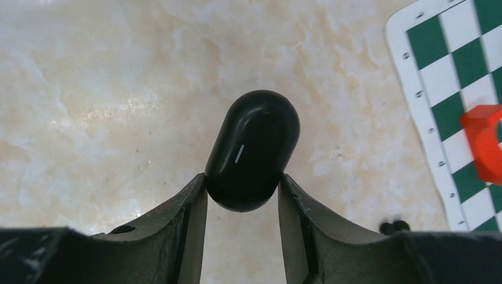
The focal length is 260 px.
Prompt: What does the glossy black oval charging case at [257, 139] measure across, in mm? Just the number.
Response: 38

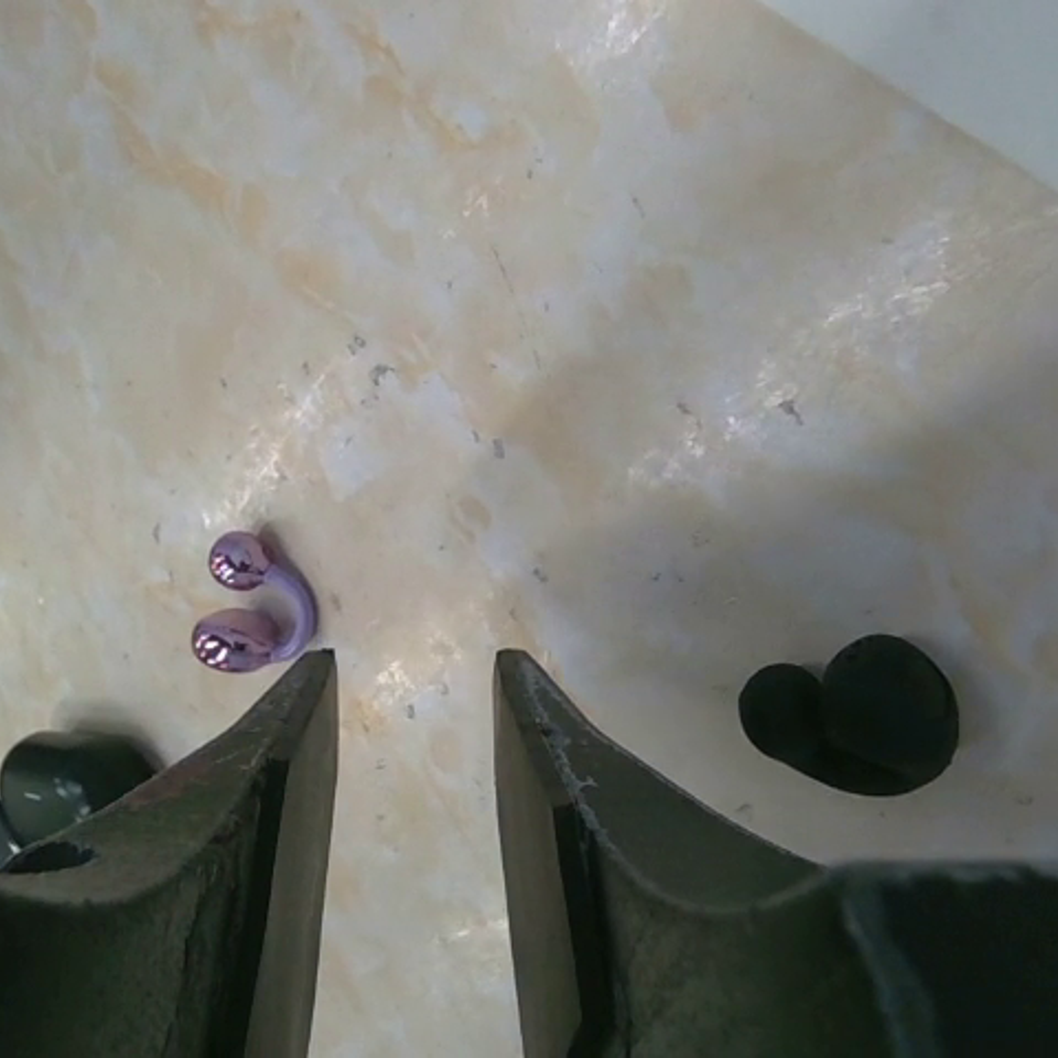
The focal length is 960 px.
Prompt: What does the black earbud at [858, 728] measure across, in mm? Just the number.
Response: 26

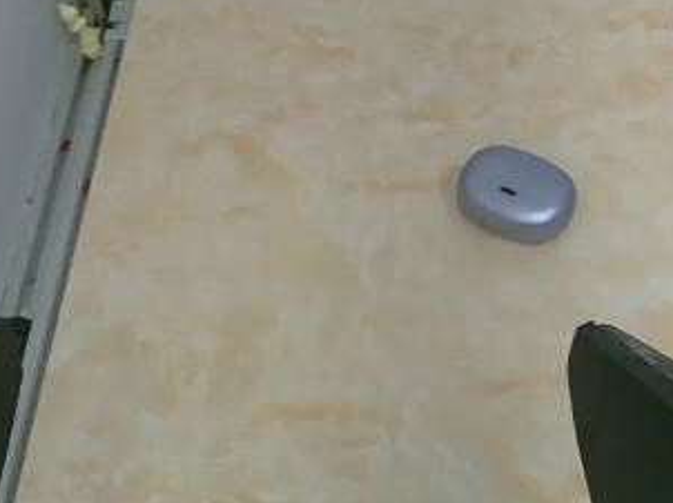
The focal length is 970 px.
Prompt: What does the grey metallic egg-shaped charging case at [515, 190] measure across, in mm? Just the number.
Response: 61

